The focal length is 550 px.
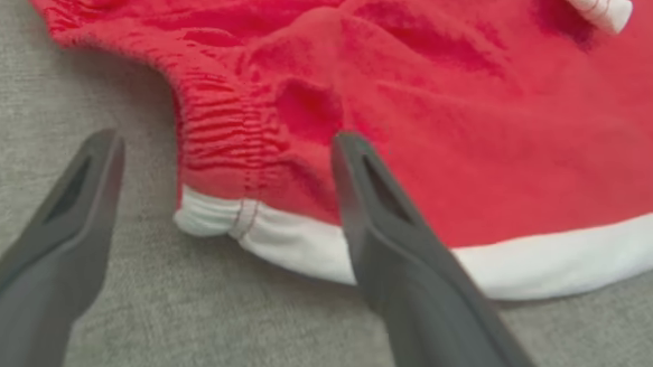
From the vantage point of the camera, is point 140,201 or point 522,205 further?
point 522,205

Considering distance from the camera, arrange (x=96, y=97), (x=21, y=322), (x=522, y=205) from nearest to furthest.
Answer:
(x=21, y=322) → (x=96, y=97) → (x=522, y=205)

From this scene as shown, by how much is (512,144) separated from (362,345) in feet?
0.282

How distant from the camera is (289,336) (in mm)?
137

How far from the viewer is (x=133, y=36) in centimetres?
14.1

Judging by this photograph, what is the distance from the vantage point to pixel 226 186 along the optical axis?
11.9 cm

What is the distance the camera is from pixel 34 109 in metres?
0.142

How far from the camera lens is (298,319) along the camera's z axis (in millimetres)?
140

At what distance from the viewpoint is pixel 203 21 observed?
167 millimetres

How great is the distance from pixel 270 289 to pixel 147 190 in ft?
0.134

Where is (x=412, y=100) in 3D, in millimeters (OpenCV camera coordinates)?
(27, -27, 178)

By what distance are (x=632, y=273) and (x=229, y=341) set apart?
0.432ft

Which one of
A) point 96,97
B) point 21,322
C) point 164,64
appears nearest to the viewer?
point 21,322

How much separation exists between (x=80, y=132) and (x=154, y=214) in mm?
32

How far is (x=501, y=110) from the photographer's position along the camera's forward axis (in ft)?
0.634

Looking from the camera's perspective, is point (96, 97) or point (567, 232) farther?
point (567, 232)

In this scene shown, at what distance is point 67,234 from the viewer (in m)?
0.075

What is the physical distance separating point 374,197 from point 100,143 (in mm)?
47

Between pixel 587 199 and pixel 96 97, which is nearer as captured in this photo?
pixel 96 97

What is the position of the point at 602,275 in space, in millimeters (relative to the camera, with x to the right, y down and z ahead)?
(81, 27, 181)

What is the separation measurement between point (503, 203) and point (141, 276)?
10.8cm

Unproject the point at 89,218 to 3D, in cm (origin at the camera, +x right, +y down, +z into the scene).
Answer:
(-3.5, 0.5, 7.9)

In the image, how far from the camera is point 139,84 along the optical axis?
0.160 metres
